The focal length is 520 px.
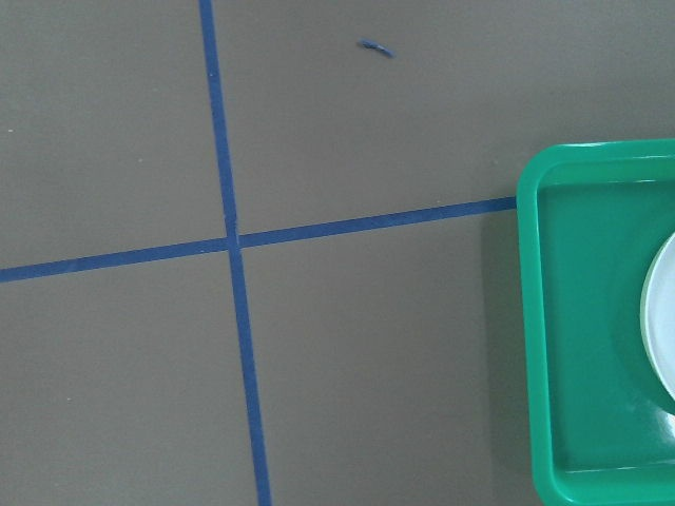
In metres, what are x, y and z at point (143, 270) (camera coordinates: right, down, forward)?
(-0.178, 0.013, 0.382)

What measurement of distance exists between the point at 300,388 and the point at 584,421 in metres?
0.21

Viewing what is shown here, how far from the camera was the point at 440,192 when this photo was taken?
38.5cm

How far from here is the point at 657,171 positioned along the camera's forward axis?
1.184 feet

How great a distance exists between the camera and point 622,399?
365 millimetres

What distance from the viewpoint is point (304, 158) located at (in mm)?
387

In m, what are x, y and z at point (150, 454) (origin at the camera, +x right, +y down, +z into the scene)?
(-0.170, 0.148, 0.375)

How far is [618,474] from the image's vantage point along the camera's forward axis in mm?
356

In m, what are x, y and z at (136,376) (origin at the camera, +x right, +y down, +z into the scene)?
(-0.182, 0.091, 0.379)

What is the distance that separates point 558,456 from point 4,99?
48.8 cm

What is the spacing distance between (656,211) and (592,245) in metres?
0.05

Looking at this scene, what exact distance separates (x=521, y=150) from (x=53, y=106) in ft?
1.17

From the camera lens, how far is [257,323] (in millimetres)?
381

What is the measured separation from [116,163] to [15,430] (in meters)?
0.21

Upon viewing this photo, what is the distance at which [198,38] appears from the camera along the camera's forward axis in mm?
387

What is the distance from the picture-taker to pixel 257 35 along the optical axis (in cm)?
38.4

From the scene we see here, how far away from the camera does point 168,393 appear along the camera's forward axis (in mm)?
378

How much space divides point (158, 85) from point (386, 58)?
174mm
